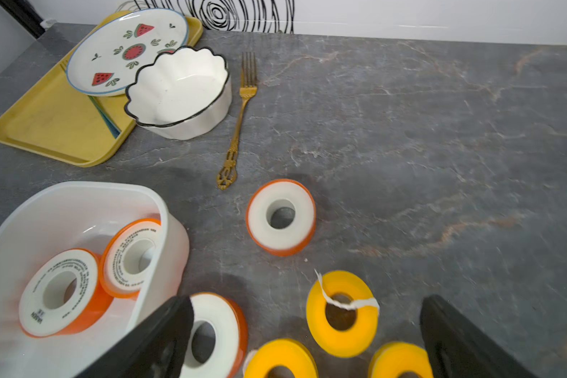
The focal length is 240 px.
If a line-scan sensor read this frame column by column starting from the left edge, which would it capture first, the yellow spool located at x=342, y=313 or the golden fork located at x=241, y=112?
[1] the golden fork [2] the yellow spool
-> 1
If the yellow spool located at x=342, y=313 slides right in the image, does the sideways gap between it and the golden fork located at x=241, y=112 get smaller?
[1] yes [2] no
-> 2
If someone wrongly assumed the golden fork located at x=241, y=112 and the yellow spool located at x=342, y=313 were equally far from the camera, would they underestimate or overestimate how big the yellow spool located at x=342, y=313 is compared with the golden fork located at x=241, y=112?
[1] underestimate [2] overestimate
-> 2
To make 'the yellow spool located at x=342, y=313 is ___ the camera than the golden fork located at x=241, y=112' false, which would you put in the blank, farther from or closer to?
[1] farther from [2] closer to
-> 1
